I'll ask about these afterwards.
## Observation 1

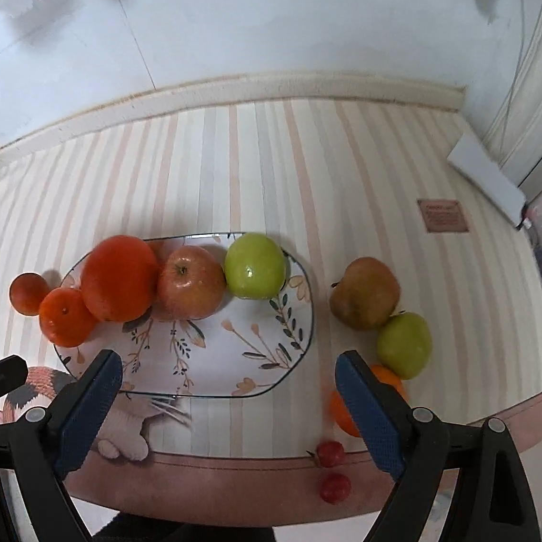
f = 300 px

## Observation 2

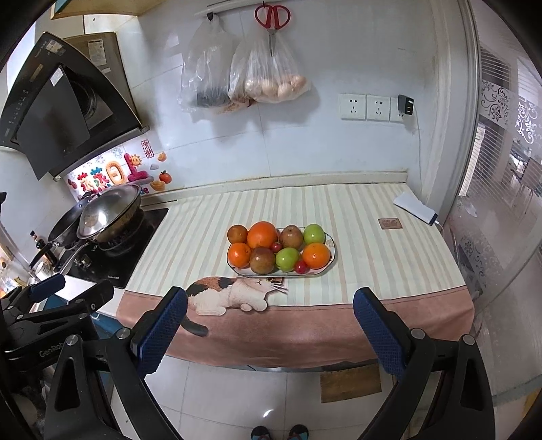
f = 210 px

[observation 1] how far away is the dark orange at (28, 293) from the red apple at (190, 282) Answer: The distance from the red apple at (190, 282) to the dark orange at (28, 293) is 21.0 centimeters.
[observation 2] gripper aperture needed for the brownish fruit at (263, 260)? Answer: The brownish fruit at (263, 260) is approximately 5.6 centimeters in width.
